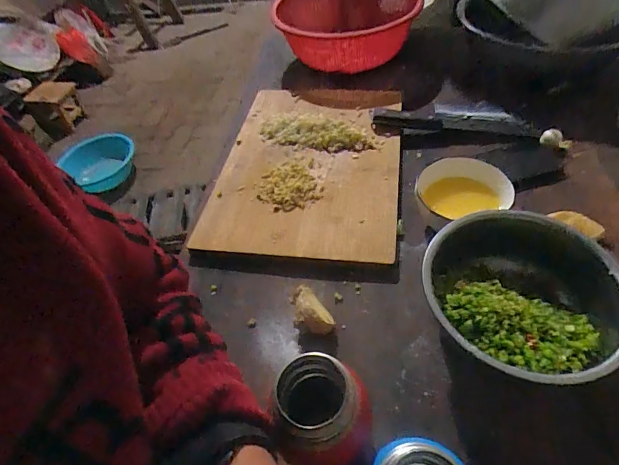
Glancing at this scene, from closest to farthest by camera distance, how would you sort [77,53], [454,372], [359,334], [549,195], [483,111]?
[454,372], [359,334], [549,195], [483,111], [77,53]

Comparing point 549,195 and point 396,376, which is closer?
point 396,376

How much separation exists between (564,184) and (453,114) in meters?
0.204

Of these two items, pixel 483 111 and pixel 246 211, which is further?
pixel 483 111

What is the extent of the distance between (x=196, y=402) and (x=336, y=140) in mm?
514

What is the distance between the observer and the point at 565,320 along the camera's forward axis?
0.423 meters

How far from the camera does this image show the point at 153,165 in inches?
80.68

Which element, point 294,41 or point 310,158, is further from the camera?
point 294,41

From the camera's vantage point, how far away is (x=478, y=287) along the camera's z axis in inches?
17.49

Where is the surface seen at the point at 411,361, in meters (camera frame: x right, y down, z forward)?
(0.115, 0.145, 0.449)

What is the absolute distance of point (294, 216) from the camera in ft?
1.911

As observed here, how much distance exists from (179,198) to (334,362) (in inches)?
45.08

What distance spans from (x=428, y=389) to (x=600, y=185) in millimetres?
417

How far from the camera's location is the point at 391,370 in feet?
1.466

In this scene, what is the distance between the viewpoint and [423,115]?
2.208ft

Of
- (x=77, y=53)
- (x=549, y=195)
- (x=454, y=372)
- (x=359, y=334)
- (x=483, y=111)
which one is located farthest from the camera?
(x=77, y=53)

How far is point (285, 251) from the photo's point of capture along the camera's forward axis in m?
0.552

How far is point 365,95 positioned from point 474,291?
430 mm

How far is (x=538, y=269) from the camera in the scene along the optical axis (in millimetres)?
462

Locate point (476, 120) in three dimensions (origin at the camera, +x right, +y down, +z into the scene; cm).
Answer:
(28.4, -18.9, 66.8)

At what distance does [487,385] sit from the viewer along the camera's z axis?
41.3cm

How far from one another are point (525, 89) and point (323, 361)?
0.672 meters

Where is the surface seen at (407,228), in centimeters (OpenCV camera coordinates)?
(13.7, -0.6, 55.8)
